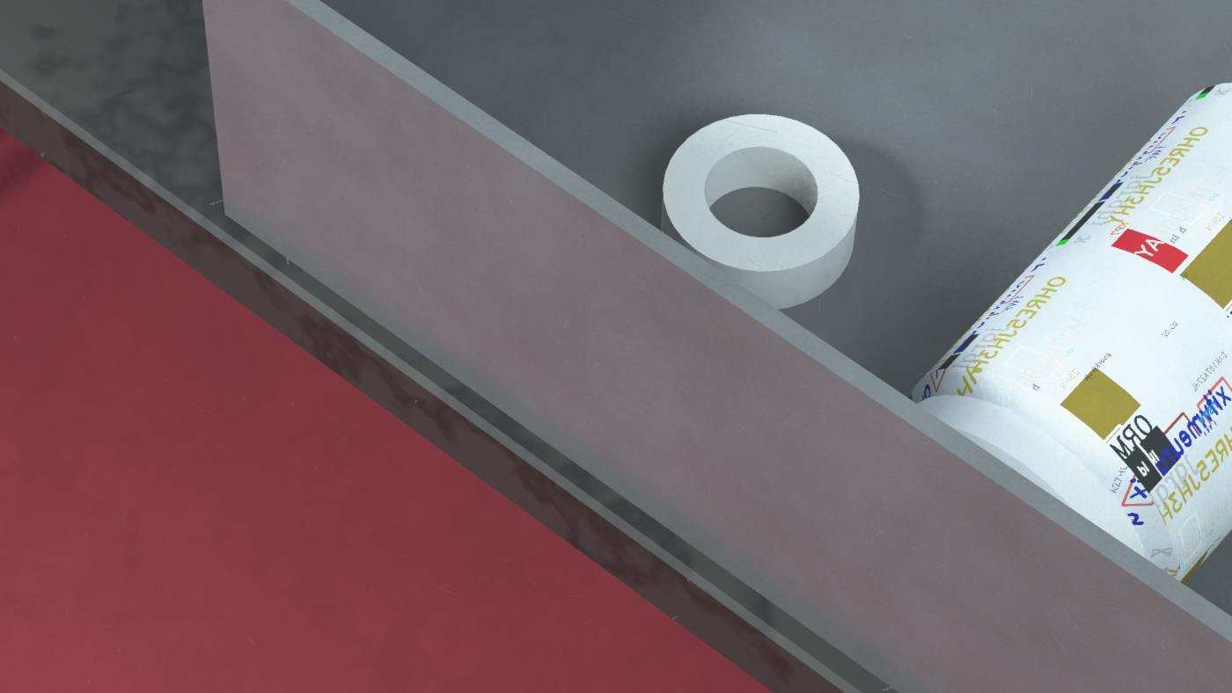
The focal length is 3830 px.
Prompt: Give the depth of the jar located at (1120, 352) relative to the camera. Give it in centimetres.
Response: 96.5 cm

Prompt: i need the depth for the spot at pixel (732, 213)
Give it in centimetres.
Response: 109.4 cm

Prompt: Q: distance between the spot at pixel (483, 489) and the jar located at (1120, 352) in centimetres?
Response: 109.3 cm

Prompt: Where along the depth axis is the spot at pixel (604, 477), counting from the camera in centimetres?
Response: 104.2 cm

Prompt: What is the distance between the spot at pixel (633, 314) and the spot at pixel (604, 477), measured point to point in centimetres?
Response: 8.5 cm

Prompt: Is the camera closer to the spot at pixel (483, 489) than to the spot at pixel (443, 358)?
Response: no

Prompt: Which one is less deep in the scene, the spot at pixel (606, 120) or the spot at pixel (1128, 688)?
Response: the spot at pixel (1128, 688)

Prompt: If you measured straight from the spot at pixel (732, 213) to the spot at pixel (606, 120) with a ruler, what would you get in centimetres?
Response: 4.9 cm

